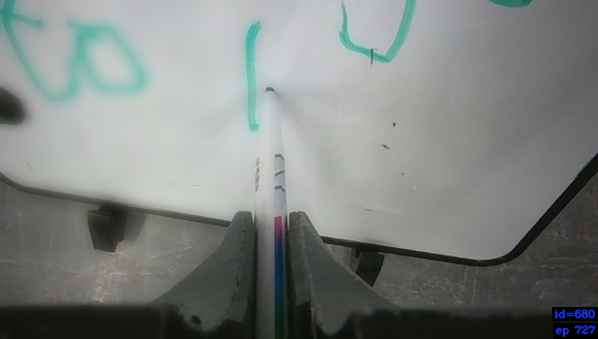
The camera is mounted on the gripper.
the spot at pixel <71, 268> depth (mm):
281
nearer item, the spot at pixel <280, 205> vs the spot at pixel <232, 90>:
spot at pixel <280, 205>
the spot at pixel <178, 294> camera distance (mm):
83
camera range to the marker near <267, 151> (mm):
159
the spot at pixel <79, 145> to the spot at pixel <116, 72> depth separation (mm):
36
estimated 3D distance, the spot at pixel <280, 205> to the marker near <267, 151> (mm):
26
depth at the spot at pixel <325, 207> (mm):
241
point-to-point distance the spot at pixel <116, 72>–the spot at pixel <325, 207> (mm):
120
